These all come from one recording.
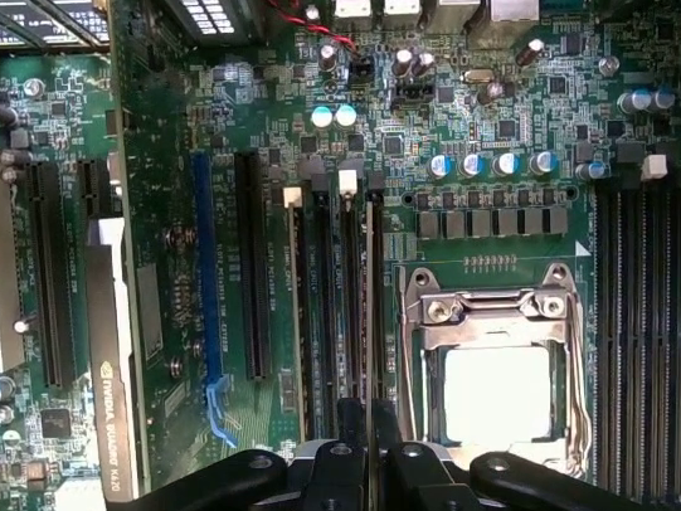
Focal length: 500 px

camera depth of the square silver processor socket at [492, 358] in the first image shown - 19.9 centimetres.
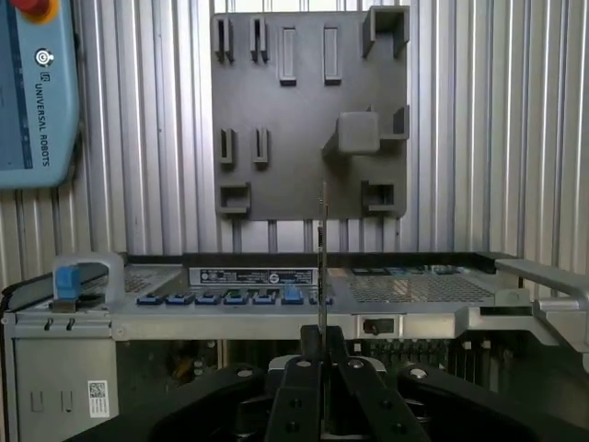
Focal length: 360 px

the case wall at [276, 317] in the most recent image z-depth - 23.3 centimetres.
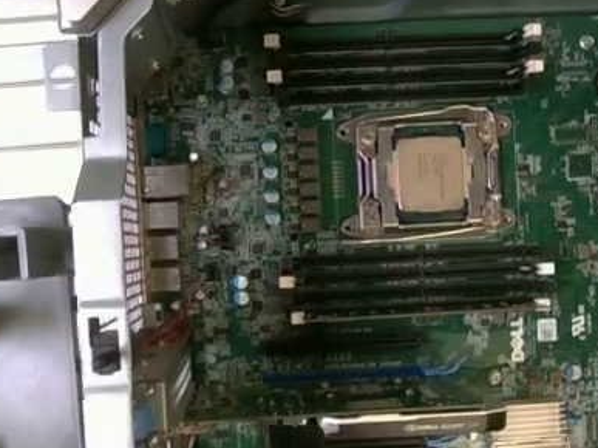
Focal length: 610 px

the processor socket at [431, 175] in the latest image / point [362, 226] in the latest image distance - 4.9 centimetres.
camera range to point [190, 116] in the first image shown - 19.7 centimetres.
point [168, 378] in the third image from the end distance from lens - 15.0 centimetres.
